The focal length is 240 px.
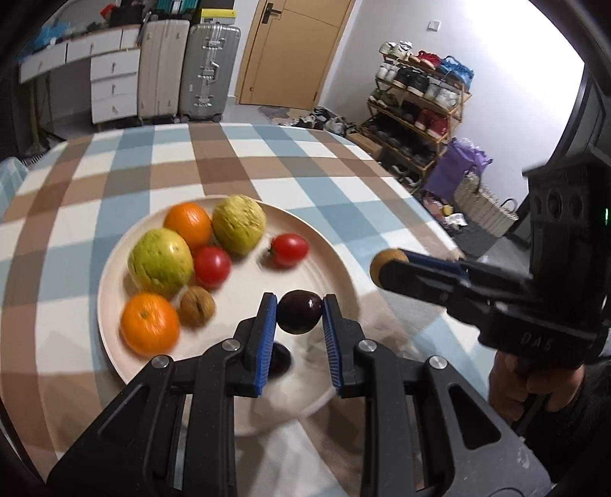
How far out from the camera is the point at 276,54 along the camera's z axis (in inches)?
81.75

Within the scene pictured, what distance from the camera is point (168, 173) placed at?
0.304 m

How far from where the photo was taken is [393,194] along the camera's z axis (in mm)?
457

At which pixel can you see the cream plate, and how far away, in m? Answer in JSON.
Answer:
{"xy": [336, 264], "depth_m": 0.236}

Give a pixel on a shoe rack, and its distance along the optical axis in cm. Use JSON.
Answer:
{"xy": [420, 99], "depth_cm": 148.7}

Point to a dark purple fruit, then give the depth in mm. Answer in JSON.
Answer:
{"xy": [299, 312], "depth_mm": 125}

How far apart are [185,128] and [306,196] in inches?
12.38

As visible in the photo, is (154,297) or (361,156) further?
(361,156)

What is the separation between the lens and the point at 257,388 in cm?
6.3

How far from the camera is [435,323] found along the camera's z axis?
25.0cm

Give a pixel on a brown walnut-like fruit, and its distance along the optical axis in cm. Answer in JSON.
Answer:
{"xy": [197, 307], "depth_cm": 16.0}

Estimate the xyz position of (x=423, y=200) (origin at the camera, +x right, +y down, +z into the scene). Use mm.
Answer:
(590, -186, 1003)

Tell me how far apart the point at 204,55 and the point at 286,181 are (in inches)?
67.98

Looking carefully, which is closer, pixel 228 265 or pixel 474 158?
pixel 228 265

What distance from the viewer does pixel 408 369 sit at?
0.066 metres

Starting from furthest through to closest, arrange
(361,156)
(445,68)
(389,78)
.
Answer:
1. (389,78)
2. (445,68)
3. (361,156)

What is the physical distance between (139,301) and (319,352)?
14.8 centimetres

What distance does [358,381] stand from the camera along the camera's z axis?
0.209 feet

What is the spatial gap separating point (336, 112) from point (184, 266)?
10.270ft

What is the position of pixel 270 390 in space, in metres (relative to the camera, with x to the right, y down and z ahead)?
(-0.022, 0.116, 0.154)

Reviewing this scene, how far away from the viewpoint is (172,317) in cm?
14.4
